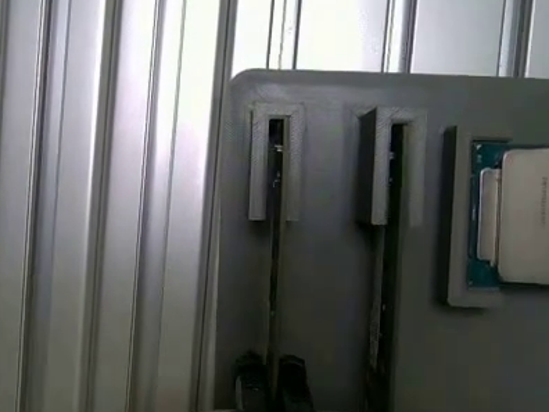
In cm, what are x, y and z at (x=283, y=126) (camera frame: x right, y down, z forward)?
(0.2, -2.3, 16.3)

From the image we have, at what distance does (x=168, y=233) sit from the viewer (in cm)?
18.9

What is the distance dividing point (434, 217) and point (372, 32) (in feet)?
0.218

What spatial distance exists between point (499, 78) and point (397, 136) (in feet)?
0.165

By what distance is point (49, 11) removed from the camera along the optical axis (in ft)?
0.611

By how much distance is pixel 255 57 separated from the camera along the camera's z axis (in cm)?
19.0

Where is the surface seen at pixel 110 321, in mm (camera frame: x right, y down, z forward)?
(-58, 41, 189)

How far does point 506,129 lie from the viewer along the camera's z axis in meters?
0.182

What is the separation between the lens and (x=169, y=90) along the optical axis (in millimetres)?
189

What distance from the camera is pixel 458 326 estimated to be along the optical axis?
0.617 ft

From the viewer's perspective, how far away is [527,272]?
0.578ft

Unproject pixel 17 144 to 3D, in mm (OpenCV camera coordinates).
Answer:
(-91, -22, 185)

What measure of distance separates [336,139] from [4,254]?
0.401 feet

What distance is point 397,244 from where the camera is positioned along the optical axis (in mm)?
167

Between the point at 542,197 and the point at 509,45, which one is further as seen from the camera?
the point at 509,45

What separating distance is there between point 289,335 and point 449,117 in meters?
0.090

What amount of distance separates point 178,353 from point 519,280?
114 millimetres

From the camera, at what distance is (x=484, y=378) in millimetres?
189

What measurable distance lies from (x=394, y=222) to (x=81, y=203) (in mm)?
106
